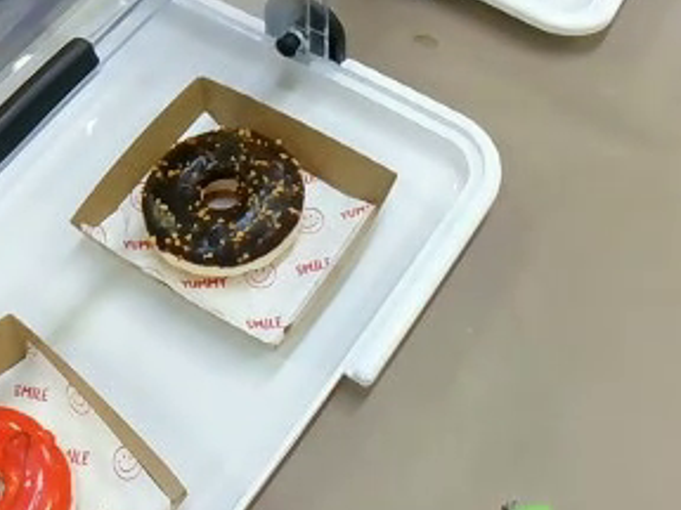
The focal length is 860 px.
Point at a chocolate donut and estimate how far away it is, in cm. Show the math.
Position in the image: (223, 199)
Opposite edges: (143, 201), (303, 201)
Size in pixels = 303 - 143 = 160 px
Actual size ≈ 9.1 cm
Distance from the camera = focal length × actual size / size in pixels = 860 × 9.1 / 160 = 48.9 cm
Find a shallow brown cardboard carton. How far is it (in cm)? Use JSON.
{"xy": [1, 345], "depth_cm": 45.5}
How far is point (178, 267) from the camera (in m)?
0.473
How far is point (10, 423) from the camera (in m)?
0.427
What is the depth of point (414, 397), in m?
0.459
